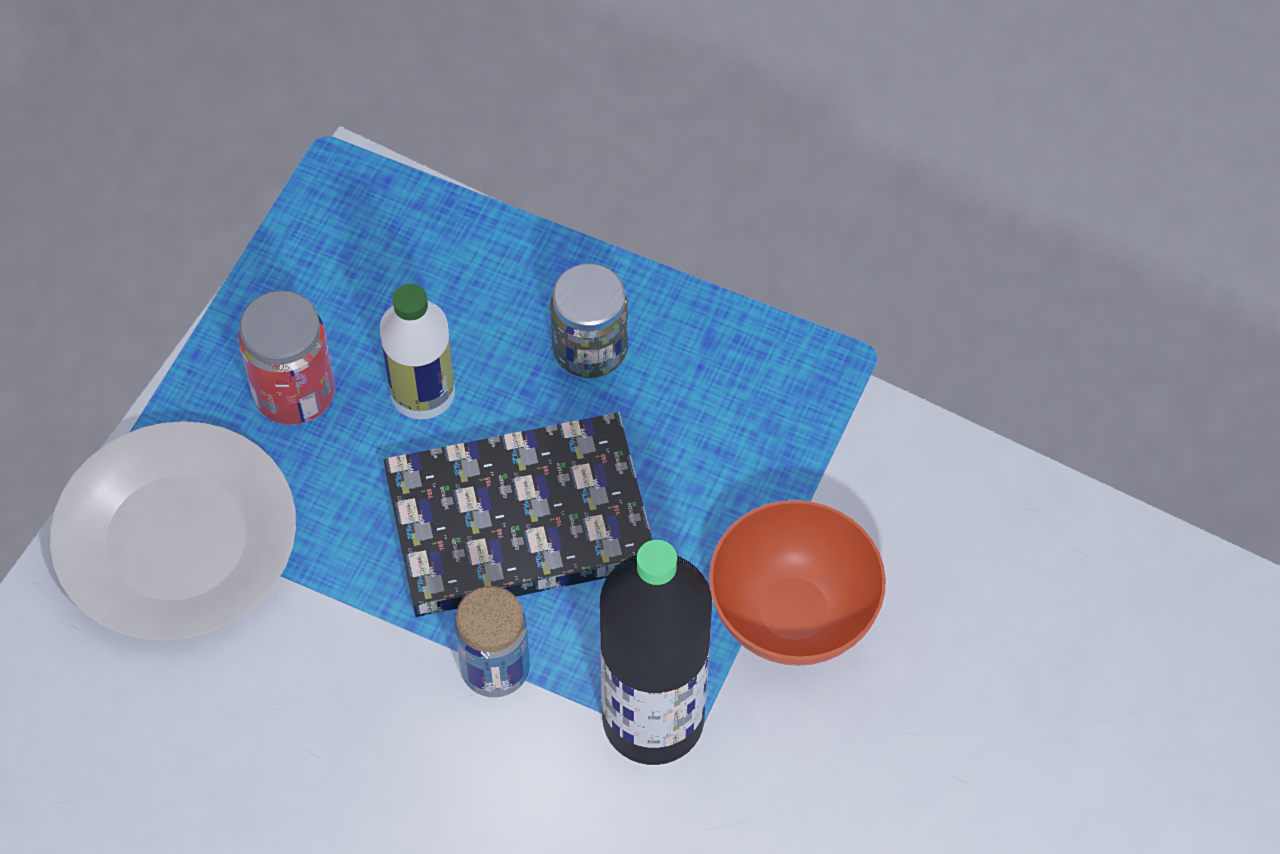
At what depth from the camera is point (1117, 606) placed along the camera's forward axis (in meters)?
2.288

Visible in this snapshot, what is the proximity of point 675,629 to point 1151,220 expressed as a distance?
1434mm

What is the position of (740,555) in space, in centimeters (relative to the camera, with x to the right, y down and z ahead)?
(8.8, 11.2, 227.8)

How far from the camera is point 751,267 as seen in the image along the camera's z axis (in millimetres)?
3196

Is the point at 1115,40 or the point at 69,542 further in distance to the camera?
the point at 1115,40

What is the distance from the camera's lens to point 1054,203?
3.244 m

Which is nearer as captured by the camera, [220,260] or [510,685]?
[510,685]

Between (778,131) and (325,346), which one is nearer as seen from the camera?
(325,346)

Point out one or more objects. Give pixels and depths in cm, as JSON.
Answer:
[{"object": "bottle", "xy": [417, 354], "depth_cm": 227.6}]

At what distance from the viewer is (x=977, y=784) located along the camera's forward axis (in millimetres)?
2207

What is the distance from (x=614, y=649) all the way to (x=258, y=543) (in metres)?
0.420

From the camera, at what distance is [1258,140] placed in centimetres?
329.2

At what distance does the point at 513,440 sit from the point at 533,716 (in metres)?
0.259

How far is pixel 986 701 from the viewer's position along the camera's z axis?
2243mm

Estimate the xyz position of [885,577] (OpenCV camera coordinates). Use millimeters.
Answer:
(210, 129, 2228)

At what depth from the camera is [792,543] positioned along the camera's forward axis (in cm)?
229.3

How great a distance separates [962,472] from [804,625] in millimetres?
213

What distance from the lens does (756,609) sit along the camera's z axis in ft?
7.477
